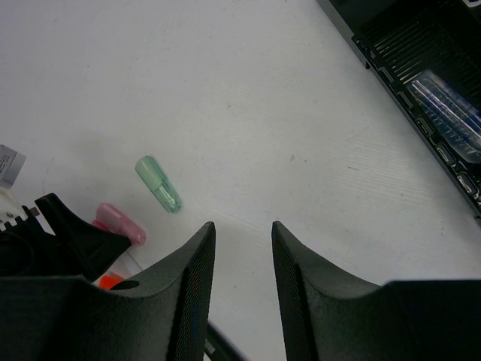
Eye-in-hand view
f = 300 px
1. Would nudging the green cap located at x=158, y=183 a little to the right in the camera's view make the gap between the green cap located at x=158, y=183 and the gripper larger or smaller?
Smaller
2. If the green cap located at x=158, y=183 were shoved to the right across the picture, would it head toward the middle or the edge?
The middle
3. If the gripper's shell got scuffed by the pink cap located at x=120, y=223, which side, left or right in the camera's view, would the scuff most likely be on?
Left
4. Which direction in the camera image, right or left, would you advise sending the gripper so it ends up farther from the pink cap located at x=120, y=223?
Right
